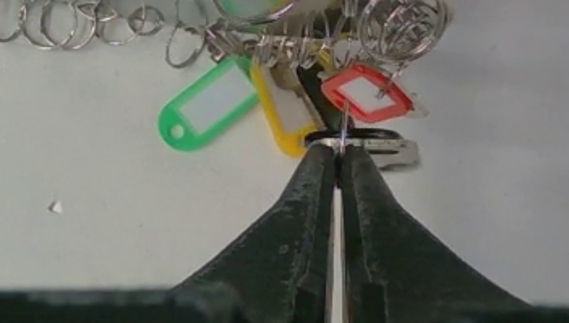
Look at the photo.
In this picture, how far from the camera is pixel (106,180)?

Pixel (106,180) sits about 28.5cm away.

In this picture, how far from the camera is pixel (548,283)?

Pixel (548,283) sits about 32.2cm away.

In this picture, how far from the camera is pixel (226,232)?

Pixel (226,232) sits about 29.4cm away.

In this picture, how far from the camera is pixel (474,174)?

Pixel (474,174) sits about 31.6cm away.

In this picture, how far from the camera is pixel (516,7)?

Pixel (516,7) sits about 32.1cm away.

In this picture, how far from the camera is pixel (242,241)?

Pixel (242,241) sits about 9.6cm away.

